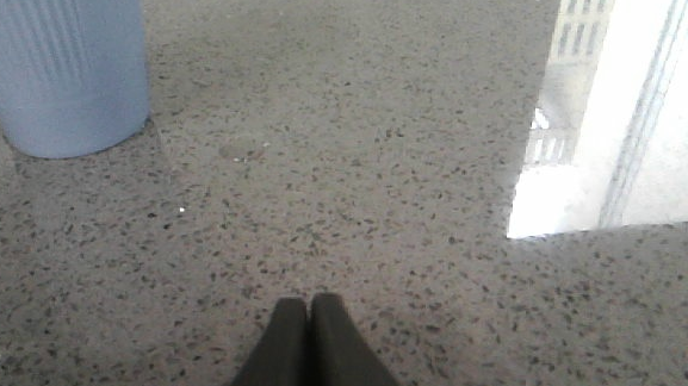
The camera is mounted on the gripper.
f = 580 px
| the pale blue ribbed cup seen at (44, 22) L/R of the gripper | left |
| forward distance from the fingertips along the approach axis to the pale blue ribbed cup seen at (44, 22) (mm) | 98 |
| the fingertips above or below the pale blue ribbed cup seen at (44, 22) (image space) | below |
